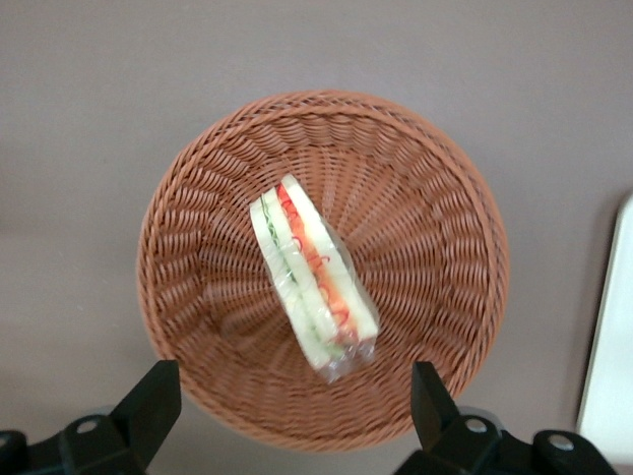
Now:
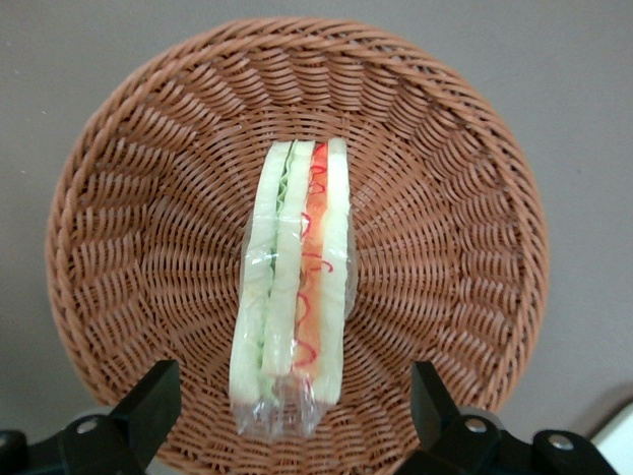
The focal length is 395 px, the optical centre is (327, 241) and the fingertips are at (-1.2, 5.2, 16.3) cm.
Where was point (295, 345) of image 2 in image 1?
[332, 315]
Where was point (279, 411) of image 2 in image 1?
[345, 357]
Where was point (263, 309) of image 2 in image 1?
[302, 307]
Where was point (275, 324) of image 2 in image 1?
[314, 311]
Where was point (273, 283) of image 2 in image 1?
[299, 288]
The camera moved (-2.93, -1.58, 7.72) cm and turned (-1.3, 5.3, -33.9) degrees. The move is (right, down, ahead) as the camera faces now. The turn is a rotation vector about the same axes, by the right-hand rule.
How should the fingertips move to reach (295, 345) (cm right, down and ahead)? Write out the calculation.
In image 1: (332, 315)
Lens distortion: small
Without the rotation = (332, 315) rotated by (1.3, -5.3, 33.9) degrees = (258, 286)
Parallax in y = 286 - 345 = -59 px
Pixels from centre = 286 - 241 = 45 px
Depth = (focal length × move down - pixels from centre × move ahead) / parallax = (395 × (-1.58) - 45 × 7.72) / (-59) = (-624.1 - 347.4) / (-59) = -971.5 / (-59) = 16.5 cm
Right of the camera = (x - centre x) × depth / focal length = (295 - 327) × 16.5 / 395 = -1.3 cm
Down from the camera = (y - centre y) × depth / focal length = (345 - 241) × 16.5 / 395 = 4.3 cm
Offset = (right, down, depth) - fingertips = (-1.3, 4.3, 16.5) - (-1.2, 5.2, 16.3) = (-0.1, -0.9, 0.2) cm
Is that point where the fingertips would close? yes
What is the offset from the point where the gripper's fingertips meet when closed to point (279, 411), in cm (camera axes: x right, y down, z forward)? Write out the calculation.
In image 1: (345, 357)
Lens distortion: small
Without the rotation = (345, 357) rotated by (1.3, -5.3, 33.9) degrees = (245, 328)
Parallax in y = 328 - 411 = -83 px
Pixels from centre = 328 - 241 = 87 px
Depth = (focal length × move down - pixels from centre × move ahead) / parallax = (395 × (-1.58) - 87 × 7.72) / (-83) = (-624.1 - 671.64) / (-83) = -1295.74 / (-83) = 15.6 cm
Right of the camera = (x - centre x) × depth / focal length = (279 - 327) × 15.6 / 395 = -1.9 cm
Down from the camera = (y - centre y) × depth / focal length = (411 - 241) × 15.6 / 395 = 6.7 cm
Offset = (right, down, depth) - fingertips = (-1.9, 6.7, 15.6) - (-1.2, 5.2, 16.3) = (-0.7, 1.5, -0.7) cm
Is that point where the fingertips would close? maybe
